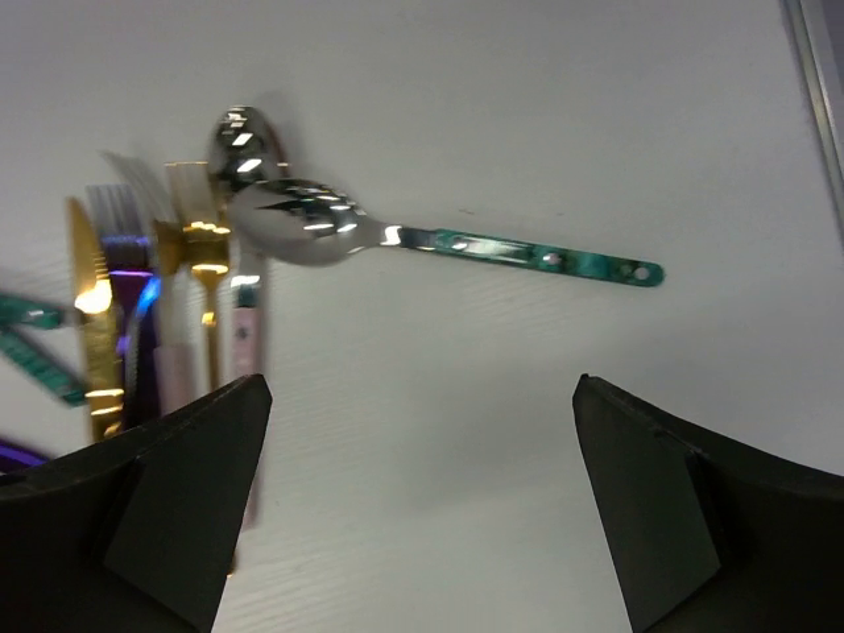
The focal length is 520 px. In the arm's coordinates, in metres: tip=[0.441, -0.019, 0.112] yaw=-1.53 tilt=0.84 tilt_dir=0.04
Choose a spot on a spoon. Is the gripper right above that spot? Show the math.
Spoon: at (300, 223)
Where the gripper would land: (423, 352)
Offset right in the image ~ -0.057 m
Offset up in the image ~ 0.062 m
Image right, in the arm's axes = (cos(yaw), sin(yaw)) = (cos(-1.53), sin(-1.53)) = (0.041, -0.999)
Image up, in the arm's axes = (-sin(yaw), cos(yaw)) = (0.999, 0.041)
Move = offset right * image right + offset up * image up = -0.057 * (0.041, -0.999) + 0.062 * (0.999, 0.041) = (0.060, 0.059) m
Goal = tip + move = (0.441, -0.019) + (0.060, 0.059) = (0.501, 0.040) m
Distance to move = sqrt(0.060**2 + 0.059**2) = 0.084 m
Lined up (within 0.02 m)? 0.084 >= 0.02, so no
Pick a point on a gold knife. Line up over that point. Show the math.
Gold knife: at (92, 286)
Where the gripper would land: (423, 352)
Offset right in the image ~ -0.165 m
Offset up in the image ~ 0.035 m
Image right, in the arm's axes = (cos(yaw), sin(yaw)) = (cos(-1.53), sin(-1.53)) = (0.041, -0.999)
Image up, in the arm's axes = (-sin(yaw), cos(yaw)) = (0.999, 0.041)
Move = offset right * image right + offset up * image up = -0.165 * (0.041, -0.999) + 0.035 * (0.999, 0.041) = (0.028, 0.166) m
Goal = tip + move = (0.441, -0.019) + (0.028, 0.166) = (0.469, 0.147) m
Distance to move = sqrt(0.028**2 + 0.166**2) = 0.168 m
Lined up before moving (within 0.02 m)? 0.168 >= 0.02, so no
